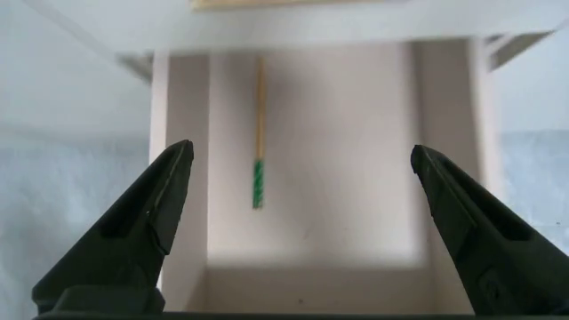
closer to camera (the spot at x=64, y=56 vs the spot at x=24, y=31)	The spot at x=24, y=31.
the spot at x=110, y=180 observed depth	33.7 inches.
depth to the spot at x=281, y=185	17.3 inches.
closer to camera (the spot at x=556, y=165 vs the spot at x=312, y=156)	The spot at x=312, y=156.
